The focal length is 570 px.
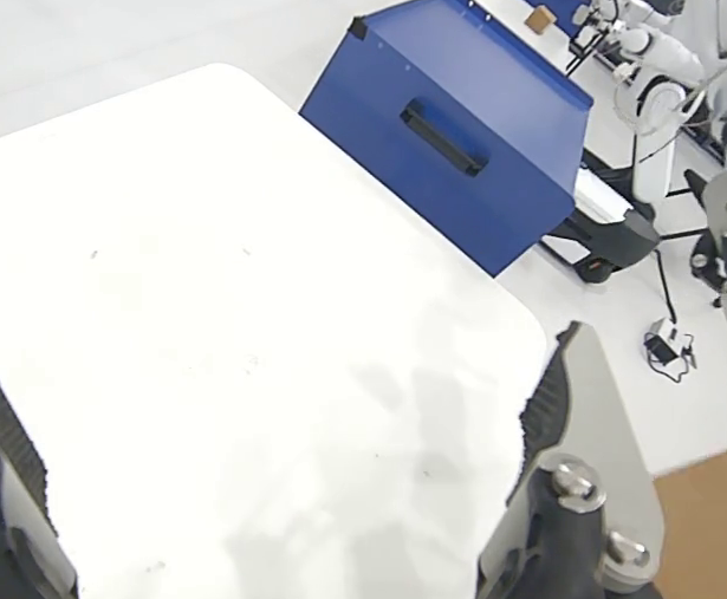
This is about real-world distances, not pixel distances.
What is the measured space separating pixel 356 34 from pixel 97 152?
17.32 inches

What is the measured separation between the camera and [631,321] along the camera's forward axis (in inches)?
113.55

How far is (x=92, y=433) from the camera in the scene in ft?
1.225

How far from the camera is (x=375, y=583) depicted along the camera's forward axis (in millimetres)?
436

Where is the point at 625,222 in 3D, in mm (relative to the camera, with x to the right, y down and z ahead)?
(1112, -329, 2602)

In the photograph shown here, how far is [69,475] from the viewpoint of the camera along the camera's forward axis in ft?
1.139

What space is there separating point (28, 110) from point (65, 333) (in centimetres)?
139.1

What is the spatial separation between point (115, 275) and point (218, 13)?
7.854ft

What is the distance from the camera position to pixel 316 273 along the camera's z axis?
24.50 inches

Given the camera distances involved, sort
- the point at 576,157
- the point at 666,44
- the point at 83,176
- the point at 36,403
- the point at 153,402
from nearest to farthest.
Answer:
the point at 36,403, the point at 153,402, the point at 83,176, the point at 576,157, the point at 666,44

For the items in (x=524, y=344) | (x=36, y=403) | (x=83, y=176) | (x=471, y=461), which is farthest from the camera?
(x=524, y=344)

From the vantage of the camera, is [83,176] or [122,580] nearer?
[122,580]

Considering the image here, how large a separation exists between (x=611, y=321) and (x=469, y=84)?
6.997 ft

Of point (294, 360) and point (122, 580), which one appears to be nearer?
point (122, 580)

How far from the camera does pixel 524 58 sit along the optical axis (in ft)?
4.255

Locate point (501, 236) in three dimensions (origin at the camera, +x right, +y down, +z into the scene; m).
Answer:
(0.200, -0.092, 0.873)

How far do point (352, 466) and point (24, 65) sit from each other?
5.591 feet

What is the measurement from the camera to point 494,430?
0.629m

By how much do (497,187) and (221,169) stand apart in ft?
1.330

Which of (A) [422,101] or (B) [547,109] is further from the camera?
(B) [547,109]

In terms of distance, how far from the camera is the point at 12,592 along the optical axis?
0.198 ft

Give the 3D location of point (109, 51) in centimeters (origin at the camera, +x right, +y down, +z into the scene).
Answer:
(-87.0, -86.4, 183.7)

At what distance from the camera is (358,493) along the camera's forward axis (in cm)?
47.8
